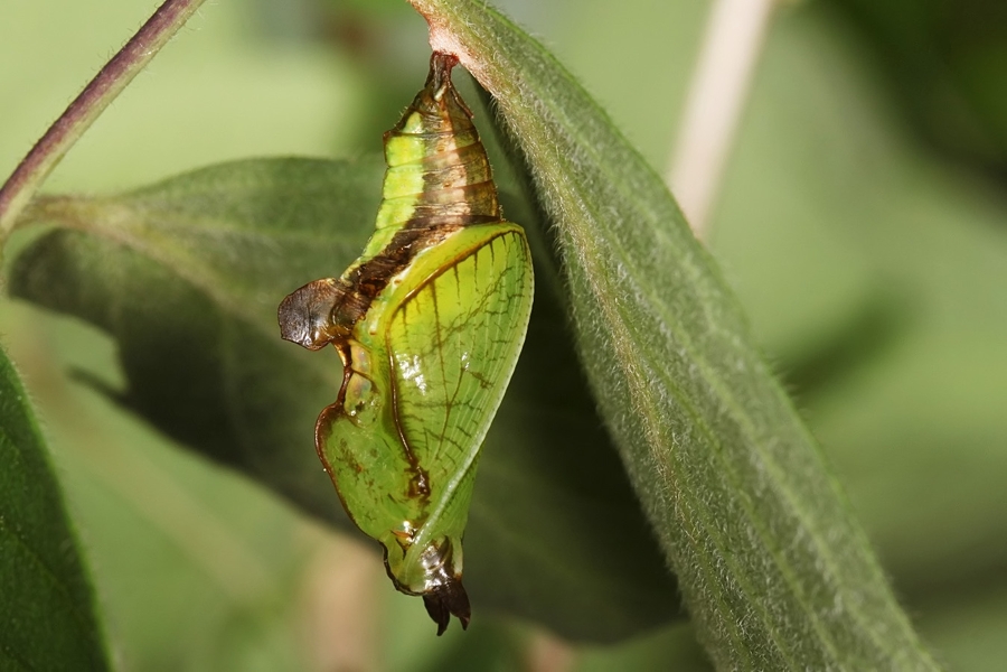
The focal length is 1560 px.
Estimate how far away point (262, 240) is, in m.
0.063
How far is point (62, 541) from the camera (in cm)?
5.3
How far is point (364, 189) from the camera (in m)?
0.061
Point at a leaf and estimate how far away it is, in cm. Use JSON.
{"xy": [274, 389], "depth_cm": 6.8}
